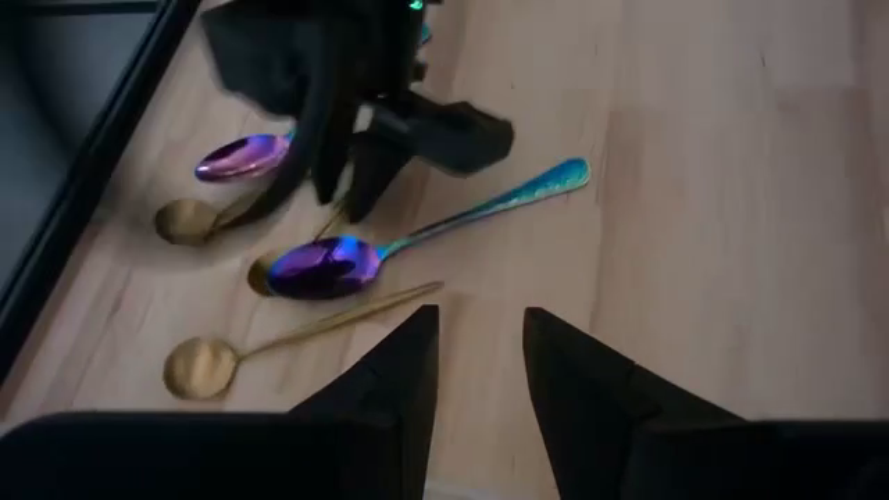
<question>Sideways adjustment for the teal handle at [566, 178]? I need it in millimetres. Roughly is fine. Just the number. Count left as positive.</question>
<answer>-63</answer>
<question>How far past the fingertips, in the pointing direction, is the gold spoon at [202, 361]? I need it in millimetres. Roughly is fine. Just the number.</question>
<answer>140</answer>
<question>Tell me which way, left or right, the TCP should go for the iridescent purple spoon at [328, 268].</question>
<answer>left</answer>
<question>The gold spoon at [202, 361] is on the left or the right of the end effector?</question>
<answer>left</answer>
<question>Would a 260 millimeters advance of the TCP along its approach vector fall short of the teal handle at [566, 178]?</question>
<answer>no</answer>
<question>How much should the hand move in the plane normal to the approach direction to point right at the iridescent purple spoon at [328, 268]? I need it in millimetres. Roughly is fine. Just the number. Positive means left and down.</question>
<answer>[80, 43]</answer>
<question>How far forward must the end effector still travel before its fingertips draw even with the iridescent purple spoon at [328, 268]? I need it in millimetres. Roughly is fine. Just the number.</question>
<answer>148</answer>
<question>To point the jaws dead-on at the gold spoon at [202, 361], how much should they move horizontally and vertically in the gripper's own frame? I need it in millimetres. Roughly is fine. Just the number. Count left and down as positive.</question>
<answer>[162, 101]</answer>
